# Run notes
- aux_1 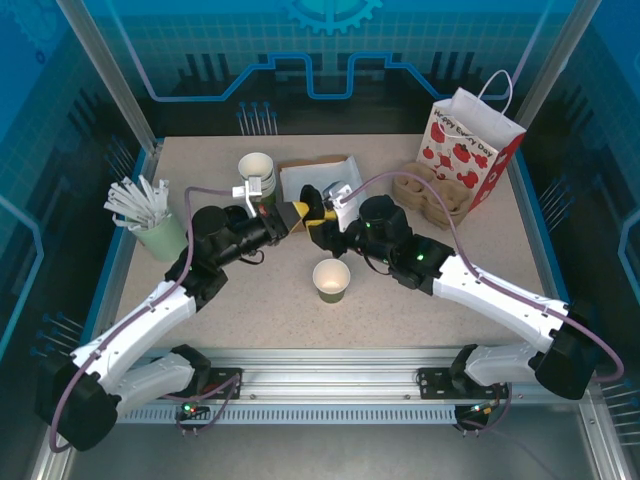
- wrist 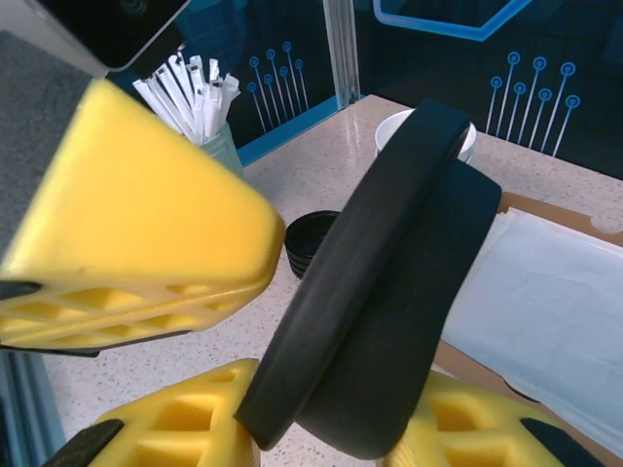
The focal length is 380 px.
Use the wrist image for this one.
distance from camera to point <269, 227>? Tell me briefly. I'd say 6.9 cm.
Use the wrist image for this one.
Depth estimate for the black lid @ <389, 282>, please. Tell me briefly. Roughly 5.9 cm from the viewpoint.
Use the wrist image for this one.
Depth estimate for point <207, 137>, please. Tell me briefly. About 44.8 cm from the camera.
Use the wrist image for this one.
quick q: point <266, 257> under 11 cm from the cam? Yep
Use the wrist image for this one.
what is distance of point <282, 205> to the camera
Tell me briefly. 58.2 cm from the camera.
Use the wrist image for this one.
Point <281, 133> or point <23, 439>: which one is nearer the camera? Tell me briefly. The closer one is point <23, 439>.
